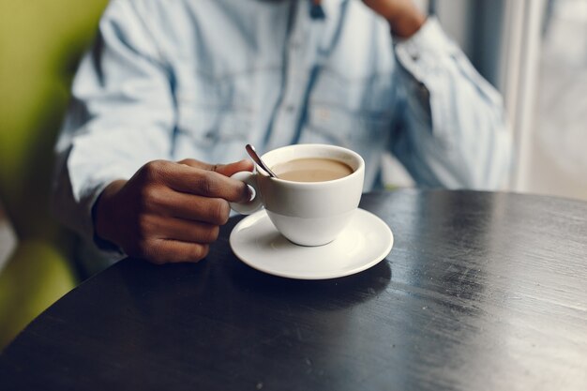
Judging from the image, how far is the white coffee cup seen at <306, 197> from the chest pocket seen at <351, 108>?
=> Around 0.47 m.
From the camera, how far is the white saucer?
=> Around 0.90 m.
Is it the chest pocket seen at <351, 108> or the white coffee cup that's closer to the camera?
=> The white coffee cup.
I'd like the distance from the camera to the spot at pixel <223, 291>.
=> Around 0.88 m.
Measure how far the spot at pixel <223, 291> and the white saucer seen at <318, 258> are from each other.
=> Around 0.10 m.
